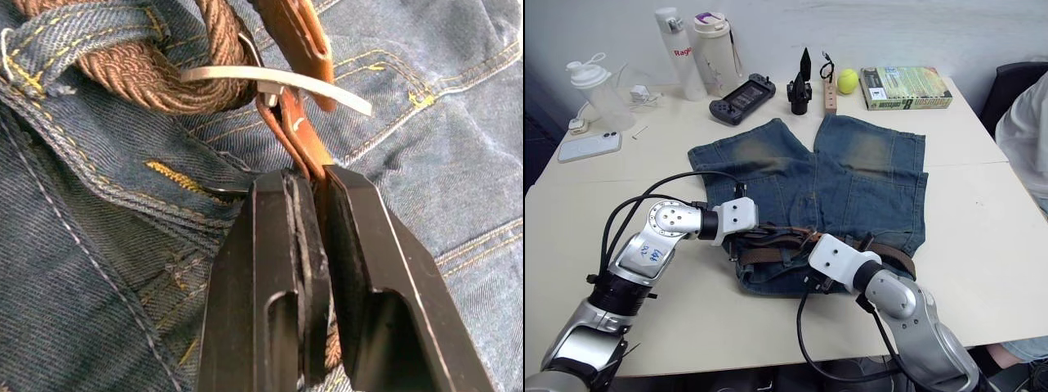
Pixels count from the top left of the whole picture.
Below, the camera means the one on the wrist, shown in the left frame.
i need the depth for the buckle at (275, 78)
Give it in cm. Around 8.9 cm.
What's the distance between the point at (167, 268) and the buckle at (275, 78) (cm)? Around 5.3 cm.
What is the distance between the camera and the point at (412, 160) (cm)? Around 15.2 cm.
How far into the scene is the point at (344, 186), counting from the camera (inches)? Around 3.1 in.
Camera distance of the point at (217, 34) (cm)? Around 9.6 cm.
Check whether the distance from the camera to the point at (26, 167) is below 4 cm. No.
